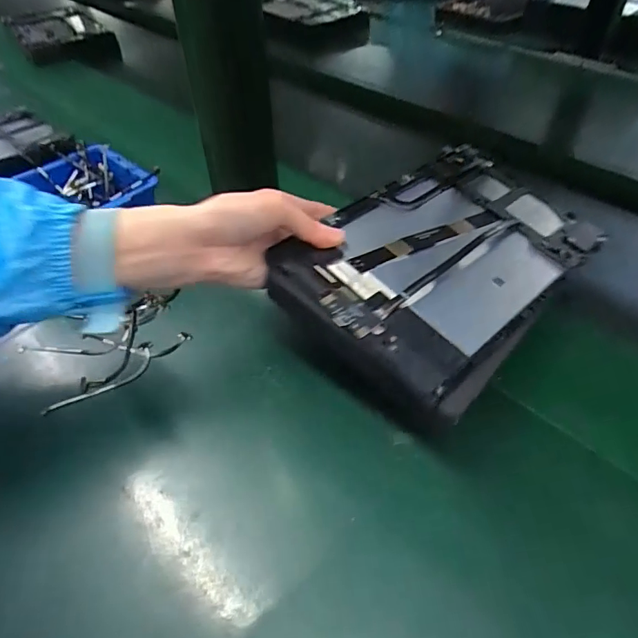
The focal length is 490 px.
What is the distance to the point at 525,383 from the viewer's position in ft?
1.08

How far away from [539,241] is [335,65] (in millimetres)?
706

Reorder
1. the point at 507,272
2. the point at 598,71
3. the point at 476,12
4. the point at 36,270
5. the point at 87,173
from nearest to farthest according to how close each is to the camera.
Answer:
the point at 36,270
the point at 507,272
the point at 87,173
the point at 598,71
the point at 476,12

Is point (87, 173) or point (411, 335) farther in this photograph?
point (87, 173)

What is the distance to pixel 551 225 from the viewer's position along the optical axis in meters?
0.40

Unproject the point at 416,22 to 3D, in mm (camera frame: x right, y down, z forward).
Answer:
(194, -589, 964)

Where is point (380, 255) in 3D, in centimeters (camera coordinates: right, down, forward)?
(4.4, -4.5, 34.6)

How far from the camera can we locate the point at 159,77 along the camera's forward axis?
831 millimetres

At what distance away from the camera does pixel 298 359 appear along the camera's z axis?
13.93 inches

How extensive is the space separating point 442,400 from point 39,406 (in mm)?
279

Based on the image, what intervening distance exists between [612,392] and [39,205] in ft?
1.23

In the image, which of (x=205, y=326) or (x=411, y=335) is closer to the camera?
(x=411, y=335)

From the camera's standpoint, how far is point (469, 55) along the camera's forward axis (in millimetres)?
898

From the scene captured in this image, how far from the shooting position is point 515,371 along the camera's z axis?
33.1cm

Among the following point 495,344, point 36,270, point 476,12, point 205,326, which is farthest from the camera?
point 476,12

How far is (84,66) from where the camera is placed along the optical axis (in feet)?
2.87

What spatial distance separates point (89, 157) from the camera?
0.49 meters

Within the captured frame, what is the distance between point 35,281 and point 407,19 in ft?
3.23

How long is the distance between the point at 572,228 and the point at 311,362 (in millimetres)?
243

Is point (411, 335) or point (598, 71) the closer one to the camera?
point (411, 335)

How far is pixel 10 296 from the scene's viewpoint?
274 mm

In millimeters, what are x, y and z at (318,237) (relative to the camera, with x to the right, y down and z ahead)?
(0, -56, 330)

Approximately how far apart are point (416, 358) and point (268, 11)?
1.01 metres
